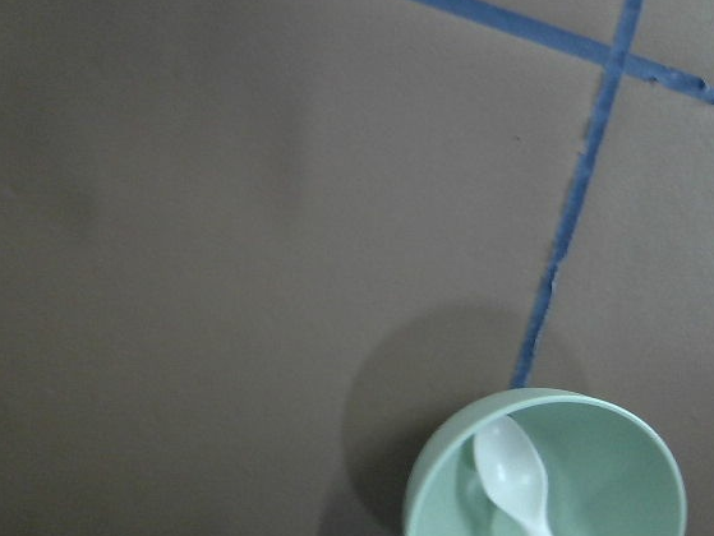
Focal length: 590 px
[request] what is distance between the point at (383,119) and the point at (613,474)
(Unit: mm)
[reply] Close to 207 mm.
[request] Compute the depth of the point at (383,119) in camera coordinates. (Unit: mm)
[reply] About 283 mm from the camera.
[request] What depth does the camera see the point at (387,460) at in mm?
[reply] Somewhere near 310 mm.
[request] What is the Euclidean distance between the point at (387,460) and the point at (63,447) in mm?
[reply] Around 161 mm.
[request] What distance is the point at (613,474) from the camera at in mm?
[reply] Its depth is about 294 mm.
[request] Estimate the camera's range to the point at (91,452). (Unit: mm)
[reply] Its depth is about 286 mm.
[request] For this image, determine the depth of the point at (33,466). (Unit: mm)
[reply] Close to 282 mm.
